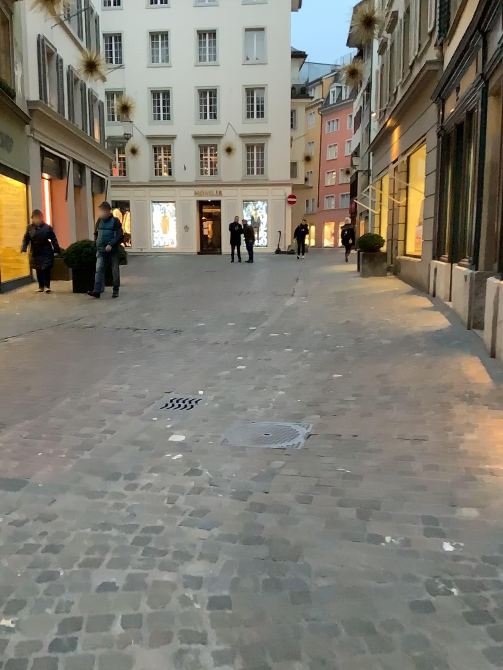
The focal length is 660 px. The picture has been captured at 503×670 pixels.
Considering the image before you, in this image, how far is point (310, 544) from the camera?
259cm

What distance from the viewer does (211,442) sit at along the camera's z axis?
3.83m

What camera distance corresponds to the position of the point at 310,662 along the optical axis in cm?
189

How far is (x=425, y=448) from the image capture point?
363cm

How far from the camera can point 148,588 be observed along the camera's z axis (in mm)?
2295

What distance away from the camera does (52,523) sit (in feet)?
9.26

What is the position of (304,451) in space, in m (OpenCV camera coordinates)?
(0.29, 0.64, 3.64)

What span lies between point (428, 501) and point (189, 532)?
1076 mm

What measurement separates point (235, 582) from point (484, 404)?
2.70 metres

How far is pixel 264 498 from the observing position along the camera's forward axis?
9.96 ft

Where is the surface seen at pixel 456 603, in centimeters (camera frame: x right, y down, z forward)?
(67, 88, 215)

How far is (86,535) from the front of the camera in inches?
106

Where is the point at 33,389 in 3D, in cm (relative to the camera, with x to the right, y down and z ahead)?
(-164, 41, 495)

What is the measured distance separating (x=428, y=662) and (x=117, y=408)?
3027 millimetres

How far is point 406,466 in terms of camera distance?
337 cm
